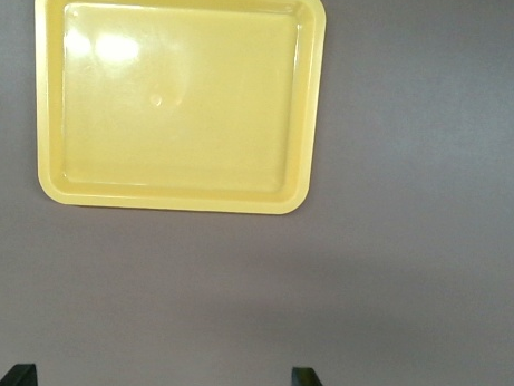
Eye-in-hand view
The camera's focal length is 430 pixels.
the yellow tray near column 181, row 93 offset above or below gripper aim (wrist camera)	172 mm up
